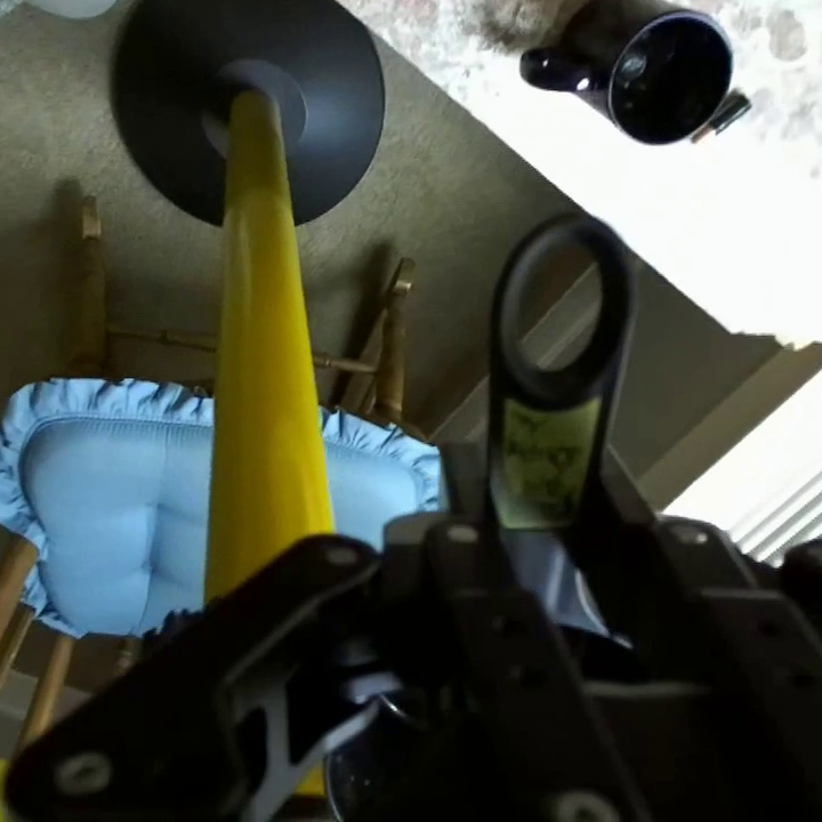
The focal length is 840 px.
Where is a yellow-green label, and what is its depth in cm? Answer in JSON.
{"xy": [544, 435], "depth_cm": 14.4}
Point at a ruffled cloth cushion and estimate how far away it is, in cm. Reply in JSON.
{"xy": [97, 466], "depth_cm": 86.1}
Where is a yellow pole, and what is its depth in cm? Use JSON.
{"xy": [270, 483], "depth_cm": 40.3}
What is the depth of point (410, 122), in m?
1.17
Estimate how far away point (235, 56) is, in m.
1.03
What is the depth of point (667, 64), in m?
0.54
